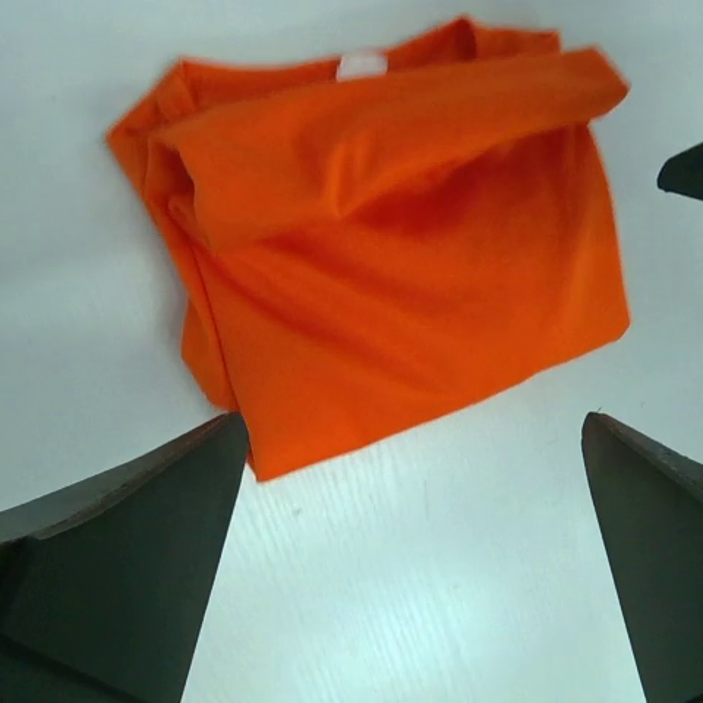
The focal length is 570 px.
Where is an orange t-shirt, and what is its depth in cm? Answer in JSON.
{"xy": [393, 240], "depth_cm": 27.5}
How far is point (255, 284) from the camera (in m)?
0.25
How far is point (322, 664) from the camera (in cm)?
32.0
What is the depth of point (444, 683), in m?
0.36
